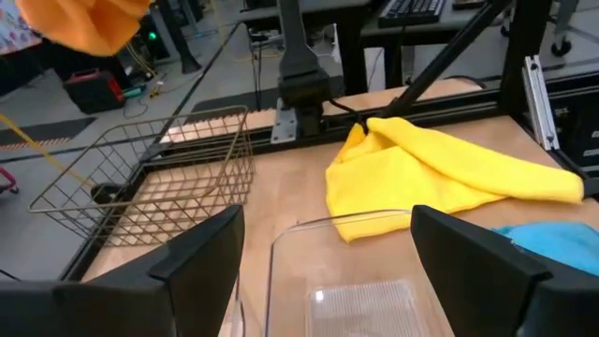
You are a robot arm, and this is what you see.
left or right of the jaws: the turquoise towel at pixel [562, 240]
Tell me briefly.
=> Confirmed: right.
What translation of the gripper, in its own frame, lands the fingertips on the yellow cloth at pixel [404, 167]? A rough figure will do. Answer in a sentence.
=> Move the gripper 15 cm to the right, 10 cm down and 34 cm forward.
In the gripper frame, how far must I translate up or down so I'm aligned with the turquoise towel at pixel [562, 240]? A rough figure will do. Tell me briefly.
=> About 11 cm down.
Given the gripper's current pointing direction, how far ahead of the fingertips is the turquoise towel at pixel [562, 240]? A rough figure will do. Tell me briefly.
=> About 17 cm along the axis.
